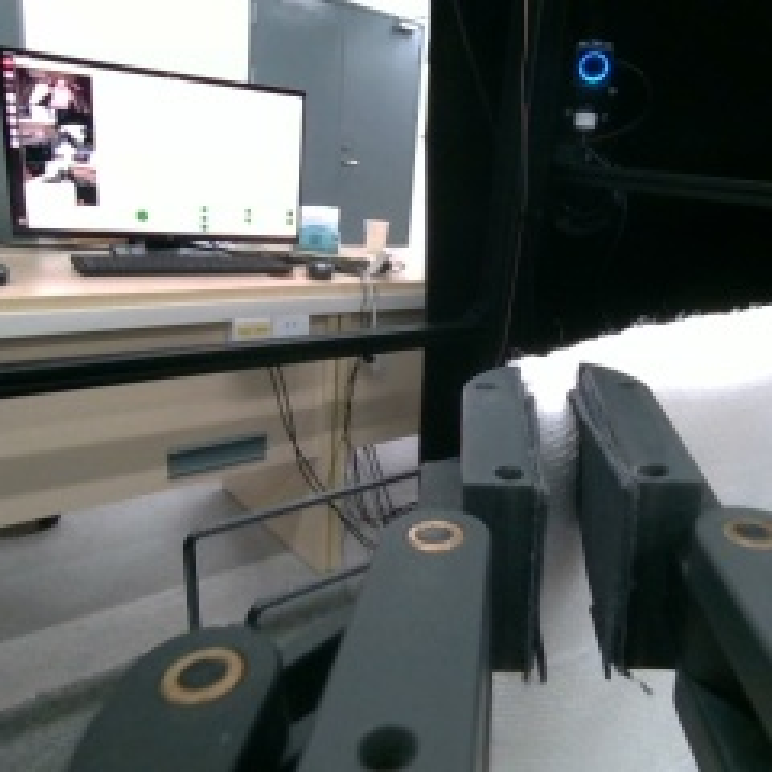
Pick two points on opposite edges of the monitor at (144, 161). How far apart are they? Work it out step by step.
True size ~ 36.3 cm
Endpoints: (134, 242), (157, 73)
Size in pixels = sqrt((157 - 134)**2 + (242 - 73)**2) = 171 px
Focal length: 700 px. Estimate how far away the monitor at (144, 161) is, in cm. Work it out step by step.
Distance = focal length * true size / size in pixels = 700 * 36.3 / 171 = 148.6 cm
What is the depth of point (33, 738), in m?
1.199
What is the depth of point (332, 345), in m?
1.181
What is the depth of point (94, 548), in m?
1.749
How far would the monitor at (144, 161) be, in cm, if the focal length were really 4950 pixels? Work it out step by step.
Distance = focal length * true size / size in pixels = 4950 * 36.3 / 171 = 1050.8 cm
